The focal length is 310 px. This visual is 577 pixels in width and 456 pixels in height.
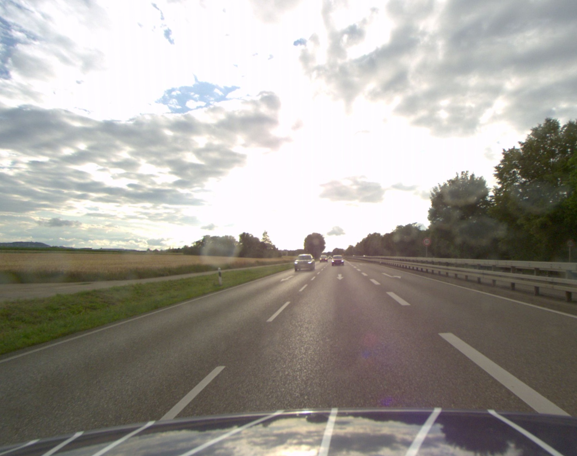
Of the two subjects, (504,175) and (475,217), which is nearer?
(504,175)

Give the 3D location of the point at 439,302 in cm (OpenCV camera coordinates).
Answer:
(489, 240, 902)

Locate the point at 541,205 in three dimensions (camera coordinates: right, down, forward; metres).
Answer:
(20.14, -1.85, 21.65)

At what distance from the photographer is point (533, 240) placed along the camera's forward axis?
85.2ft

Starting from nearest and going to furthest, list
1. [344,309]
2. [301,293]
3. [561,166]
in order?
1. [344,309]
2. [301,293]
3. [561,166]

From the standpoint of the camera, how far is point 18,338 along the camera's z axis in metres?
8.07

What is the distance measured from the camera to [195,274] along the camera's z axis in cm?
2894

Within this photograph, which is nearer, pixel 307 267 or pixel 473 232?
pixel 307 267

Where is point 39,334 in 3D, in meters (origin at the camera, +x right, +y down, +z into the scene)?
(-5.72, 2.56, 7.99)

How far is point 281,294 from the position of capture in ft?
43.4

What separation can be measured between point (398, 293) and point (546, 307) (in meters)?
5.17

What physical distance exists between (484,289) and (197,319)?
1038 cm

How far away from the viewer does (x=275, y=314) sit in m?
8.68

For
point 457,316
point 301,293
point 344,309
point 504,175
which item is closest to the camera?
point 457,316

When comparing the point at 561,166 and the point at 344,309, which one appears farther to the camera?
the point at 561,166

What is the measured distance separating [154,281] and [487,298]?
2043 centimetres

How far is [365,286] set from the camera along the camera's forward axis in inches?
581

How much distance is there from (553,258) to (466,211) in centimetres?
1304

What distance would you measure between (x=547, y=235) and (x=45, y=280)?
3412 centimetres

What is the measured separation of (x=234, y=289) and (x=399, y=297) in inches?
339

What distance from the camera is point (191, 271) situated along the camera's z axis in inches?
1204

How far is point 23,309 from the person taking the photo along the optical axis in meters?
11.1

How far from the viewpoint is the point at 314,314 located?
8.31 meters
